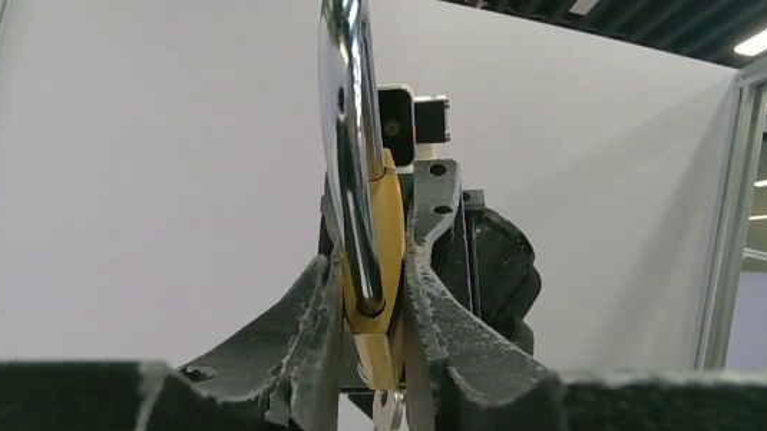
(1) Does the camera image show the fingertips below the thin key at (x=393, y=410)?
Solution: no
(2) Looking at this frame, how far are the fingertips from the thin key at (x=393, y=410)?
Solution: 5.0 cm
